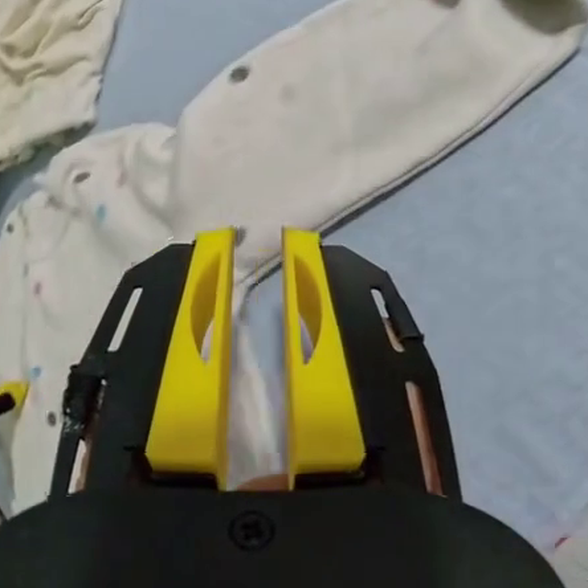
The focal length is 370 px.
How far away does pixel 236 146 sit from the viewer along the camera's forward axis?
0.289 metres

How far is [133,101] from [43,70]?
216 millimetres

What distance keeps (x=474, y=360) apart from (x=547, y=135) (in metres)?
0.158

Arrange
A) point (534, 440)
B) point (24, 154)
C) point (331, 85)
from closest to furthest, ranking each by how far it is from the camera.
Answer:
point (534, 440) → point (331, 85) → point (24, 154)

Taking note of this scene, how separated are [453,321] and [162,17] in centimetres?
50.1

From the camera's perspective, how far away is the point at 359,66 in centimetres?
26.6

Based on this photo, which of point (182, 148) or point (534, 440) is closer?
point (534, 440)

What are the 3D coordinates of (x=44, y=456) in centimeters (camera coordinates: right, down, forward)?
(-34.9, 24.5, 43.4)

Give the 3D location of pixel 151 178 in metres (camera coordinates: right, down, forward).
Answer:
(-0.132, -0.106, 0.316)

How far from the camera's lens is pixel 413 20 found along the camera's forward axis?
24.6cm

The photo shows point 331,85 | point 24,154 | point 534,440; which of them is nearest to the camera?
point 534,440

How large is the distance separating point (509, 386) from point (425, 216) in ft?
0.407

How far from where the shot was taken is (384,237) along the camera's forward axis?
0.254 m

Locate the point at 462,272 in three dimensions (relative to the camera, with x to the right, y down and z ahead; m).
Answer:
(0.111, -0.012, 0.231)

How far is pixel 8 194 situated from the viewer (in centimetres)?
56.3

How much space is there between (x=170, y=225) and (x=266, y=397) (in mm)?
169

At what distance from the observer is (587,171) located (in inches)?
7.67

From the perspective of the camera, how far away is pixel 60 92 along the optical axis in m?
0.424

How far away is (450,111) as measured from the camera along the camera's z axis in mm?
234

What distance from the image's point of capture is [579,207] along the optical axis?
0.198 m

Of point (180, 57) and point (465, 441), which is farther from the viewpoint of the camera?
point (180, 57)

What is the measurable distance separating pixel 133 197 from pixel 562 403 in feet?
1.296

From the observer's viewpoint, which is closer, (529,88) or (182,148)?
(529,88)
